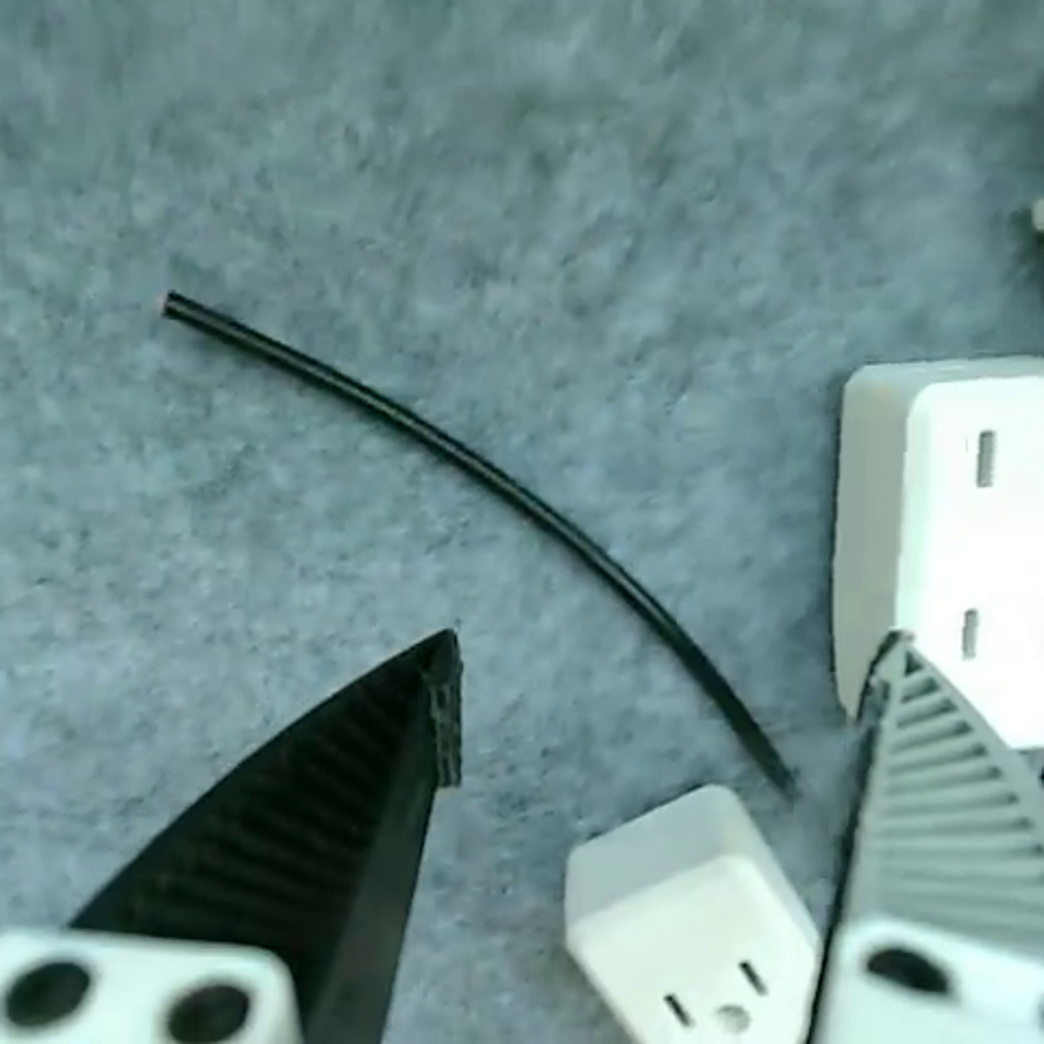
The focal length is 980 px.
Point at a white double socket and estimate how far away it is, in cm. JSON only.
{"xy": [982, 525], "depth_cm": 12.9}
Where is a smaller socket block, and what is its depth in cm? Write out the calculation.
Pixel: (692, 923)
Opposite edges: (604, 997), (789, 883)
Size in pixels = sqrt((789 - 604)^2 + (997 - 883)^2) = 217 px
Real size ≈ 3.2 cm
Distance = focal length * real size / size in pixels = 980 * 3.2 / 217 = 14.5 cm
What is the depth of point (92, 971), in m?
0.07
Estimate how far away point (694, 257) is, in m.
0.13
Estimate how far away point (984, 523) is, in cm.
12.9
